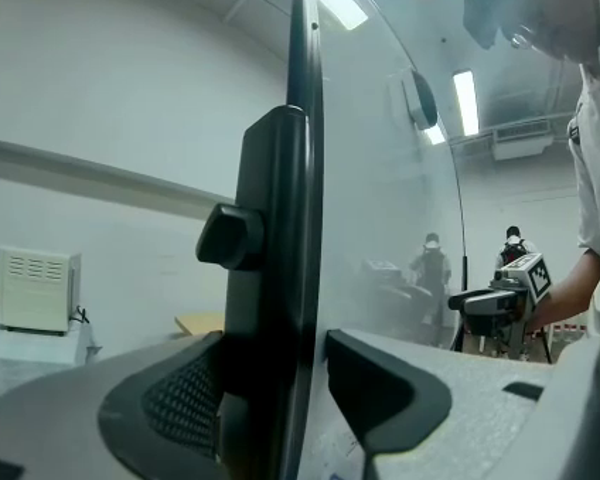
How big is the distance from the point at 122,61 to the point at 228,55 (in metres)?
0.891

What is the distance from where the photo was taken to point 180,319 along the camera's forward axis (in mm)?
1133

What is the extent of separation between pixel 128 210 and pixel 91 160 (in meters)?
0.347

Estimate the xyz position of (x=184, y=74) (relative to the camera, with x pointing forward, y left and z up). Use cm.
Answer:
(112.5, 78.4, 116.9)

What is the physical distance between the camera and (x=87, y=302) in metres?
0.810

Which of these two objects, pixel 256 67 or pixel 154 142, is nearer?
pixel 154 142

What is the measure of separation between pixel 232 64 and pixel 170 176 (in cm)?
116.0

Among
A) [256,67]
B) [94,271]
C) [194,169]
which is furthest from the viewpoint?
[256,67]

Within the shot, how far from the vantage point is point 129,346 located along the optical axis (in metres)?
0.965

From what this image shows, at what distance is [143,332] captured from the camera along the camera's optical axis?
1038 mm

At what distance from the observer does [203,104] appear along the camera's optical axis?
4.101ft

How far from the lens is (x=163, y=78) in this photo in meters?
1.018

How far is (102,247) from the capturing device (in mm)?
888

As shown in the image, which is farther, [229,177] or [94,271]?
[229,177]

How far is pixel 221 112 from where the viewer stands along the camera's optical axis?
1368 mm

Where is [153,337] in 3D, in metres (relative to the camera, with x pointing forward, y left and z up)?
(1.080, 0.883, -0.620)

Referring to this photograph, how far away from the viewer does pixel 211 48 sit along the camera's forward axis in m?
1.258

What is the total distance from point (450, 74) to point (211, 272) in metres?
3.549

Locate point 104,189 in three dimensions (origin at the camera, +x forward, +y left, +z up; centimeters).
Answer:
(88.1, 107.9, 27.5)

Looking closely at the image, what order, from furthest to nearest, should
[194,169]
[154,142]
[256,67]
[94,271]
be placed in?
1. [256,67]
2. [194,169]
3. [154,142]
4. [94,271]

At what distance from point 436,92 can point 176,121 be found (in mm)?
3268

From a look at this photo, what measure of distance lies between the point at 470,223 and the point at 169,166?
4.604 metres

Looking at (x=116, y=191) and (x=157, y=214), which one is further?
(x=157, y=214)
